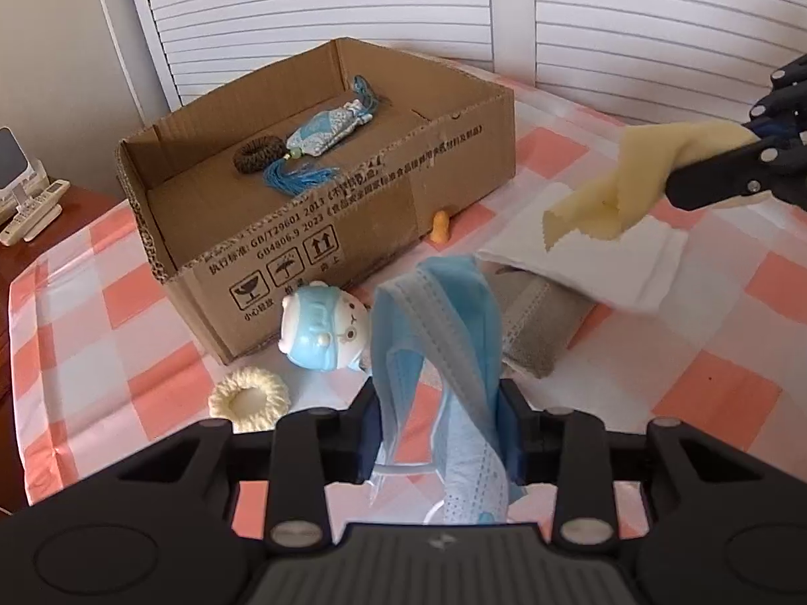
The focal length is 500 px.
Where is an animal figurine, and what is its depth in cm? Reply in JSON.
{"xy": [322, 331], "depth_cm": 24.0}
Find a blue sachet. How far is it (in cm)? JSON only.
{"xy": [332, 133], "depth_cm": 39.5}
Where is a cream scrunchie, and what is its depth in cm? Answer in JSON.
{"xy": [249, 401], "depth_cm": 25.0}
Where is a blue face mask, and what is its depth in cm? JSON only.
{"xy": [448, 318], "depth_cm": 12.1}
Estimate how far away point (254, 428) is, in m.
0.233
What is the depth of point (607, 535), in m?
0.057
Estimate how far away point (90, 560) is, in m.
0.042
